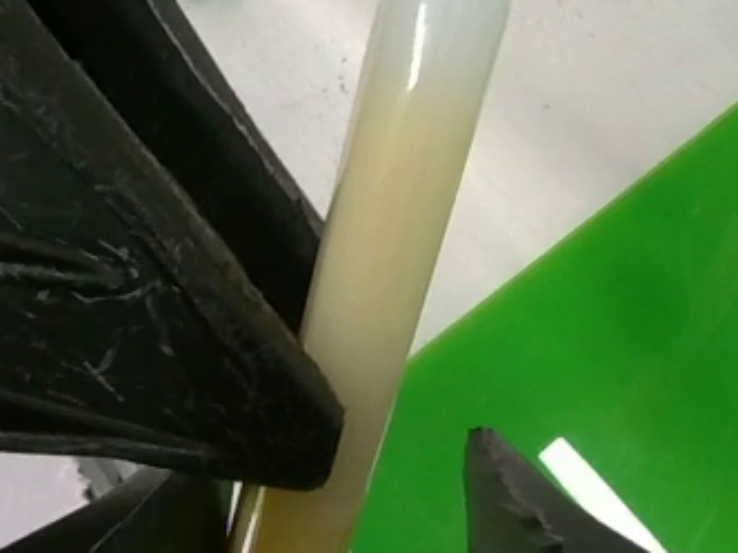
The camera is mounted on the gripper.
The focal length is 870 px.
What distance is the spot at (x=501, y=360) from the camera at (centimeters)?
26.9 centimeters
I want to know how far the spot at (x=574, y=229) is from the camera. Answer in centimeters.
26.0 centimeters
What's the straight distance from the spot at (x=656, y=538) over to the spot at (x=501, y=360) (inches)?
2.7 inches
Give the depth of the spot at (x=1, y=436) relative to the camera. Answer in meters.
0.107 meters
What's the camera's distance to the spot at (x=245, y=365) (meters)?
0.105 meters
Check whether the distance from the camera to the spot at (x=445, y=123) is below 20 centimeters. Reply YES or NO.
YES
